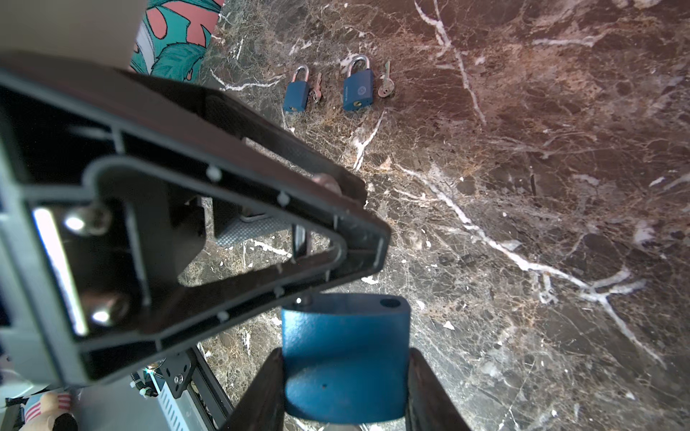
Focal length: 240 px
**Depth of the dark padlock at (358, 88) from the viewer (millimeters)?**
approx. 286 mm

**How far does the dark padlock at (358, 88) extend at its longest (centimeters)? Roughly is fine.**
approx. 7 cm

